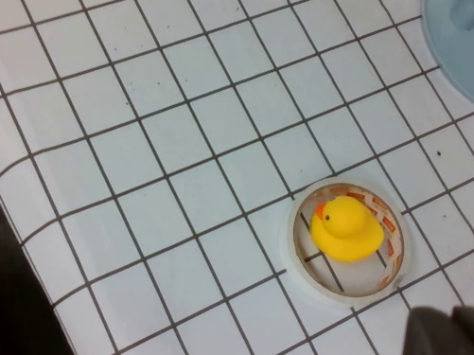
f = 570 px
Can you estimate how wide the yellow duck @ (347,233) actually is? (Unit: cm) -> 5
